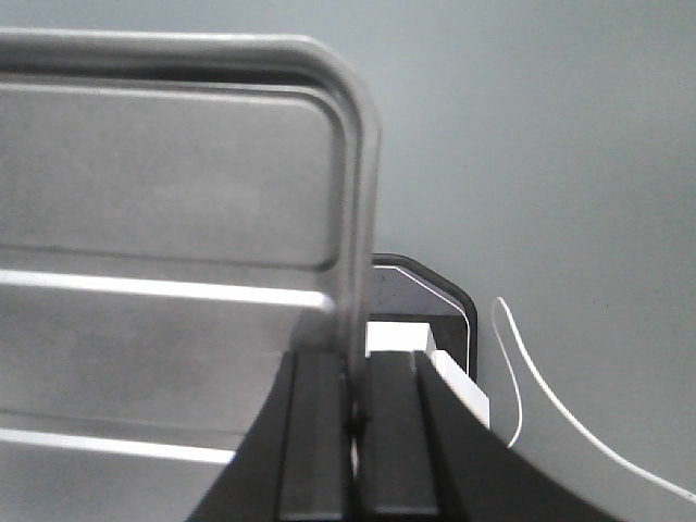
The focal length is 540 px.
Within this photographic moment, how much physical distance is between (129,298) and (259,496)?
6.4 cm

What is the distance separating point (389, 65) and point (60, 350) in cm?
85.6

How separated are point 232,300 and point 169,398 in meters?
0.03

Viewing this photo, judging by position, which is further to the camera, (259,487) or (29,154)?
(29,154)

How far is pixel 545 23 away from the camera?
40.55 inches

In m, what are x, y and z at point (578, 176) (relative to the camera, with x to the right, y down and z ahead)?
(0.404, -0.120, 0.950)

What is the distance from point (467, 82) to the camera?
0.88 meters

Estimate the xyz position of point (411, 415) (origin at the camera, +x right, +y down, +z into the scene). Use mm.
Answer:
(11, 31, 96)

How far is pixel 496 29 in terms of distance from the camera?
912 millimetres

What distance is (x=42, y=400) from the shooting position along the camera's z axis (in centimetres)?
13.6

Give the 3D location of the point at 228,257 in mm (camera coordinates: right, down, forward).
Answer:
(-26, 3, 117)

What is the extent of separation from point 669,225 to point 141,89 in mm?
977

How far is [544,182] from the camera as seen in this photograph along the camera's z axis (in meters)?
0.97

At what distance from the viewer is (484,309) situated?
42.64 inches

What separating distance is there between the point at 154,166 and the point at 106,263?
0.080ft

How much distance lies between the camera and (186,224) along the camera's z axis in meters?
0.12

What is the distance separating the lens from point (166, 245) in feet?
0.38

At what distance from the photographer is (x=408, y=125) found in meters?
1.04

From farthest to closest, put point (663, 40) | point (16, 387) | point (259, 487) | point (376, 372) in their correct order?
point (663, 40) > point (16, 387) > point (376, 372) > point (259, 487)

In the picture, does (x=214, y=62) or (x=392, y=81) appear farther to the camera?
(x=392, y=81)

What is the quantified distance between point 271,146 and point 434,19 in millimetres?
881

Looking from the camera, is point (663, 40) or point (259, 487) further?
point (663, 40)

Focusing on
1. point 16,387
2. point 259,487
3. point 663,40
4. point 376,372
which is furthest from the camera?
point 663,40
